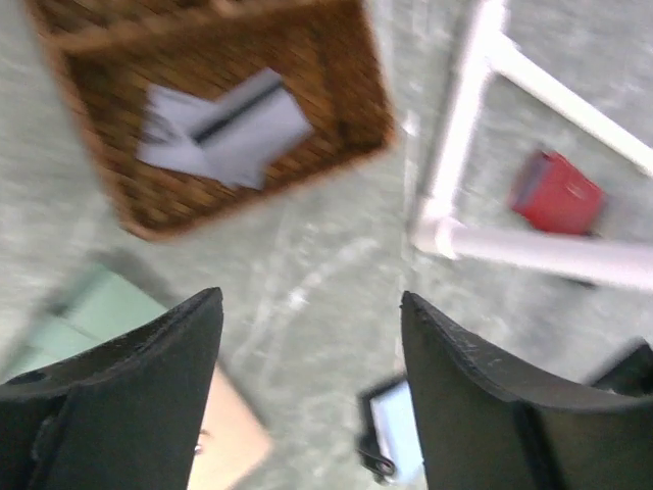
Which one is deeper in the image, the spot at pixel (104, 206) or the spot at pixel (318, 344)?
the spot at pixel (318, 344)

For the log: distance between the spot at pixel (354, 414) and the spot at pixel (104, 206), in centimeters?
~28.6 centimetres

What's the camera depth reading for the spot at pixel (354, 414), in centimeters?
~41.9 centimetres

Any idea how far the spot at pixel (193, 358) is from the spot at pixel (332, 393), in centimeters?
~30.9 centimetres

